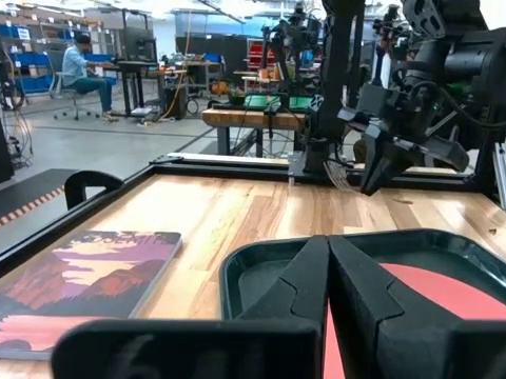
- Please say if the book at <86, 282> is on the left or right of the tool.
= left
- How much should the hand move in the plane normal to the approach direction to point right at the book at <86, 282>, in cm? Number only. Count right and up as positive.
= -25, -17
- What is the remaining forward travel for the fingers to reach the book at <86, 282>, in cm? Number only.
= 23
